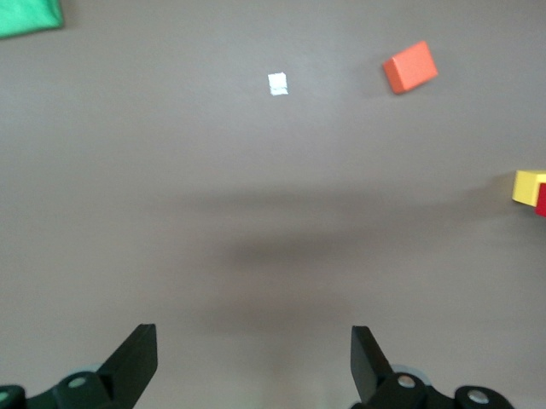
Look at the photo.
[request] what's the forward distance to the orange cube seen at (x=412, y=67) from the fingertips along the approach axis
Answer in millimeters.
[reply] 317 mm.
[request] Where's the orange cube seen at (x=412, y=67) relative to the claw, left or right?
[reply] Right.
